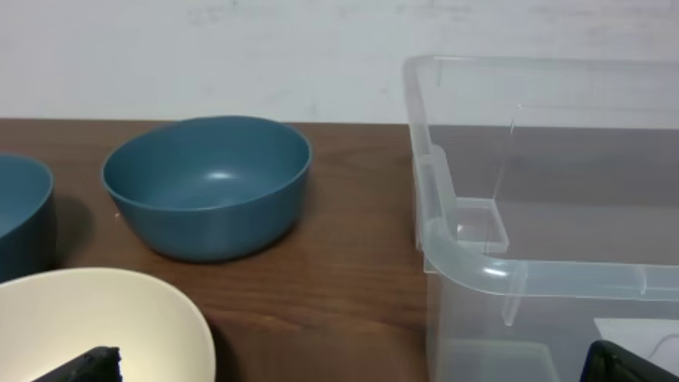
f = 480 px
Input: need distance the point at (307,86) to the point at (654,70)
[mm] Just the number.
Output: 362
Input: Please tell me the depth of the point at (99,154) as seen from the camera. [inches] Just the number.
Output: 21.2
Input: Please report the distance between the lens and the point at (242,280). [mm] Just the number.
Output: 357
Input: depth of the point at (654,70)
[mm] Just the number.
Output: 376
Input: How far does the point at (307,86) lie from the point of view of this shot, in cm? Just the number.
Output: 59.2
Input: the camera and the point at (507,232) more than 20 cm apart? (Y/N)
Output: Y
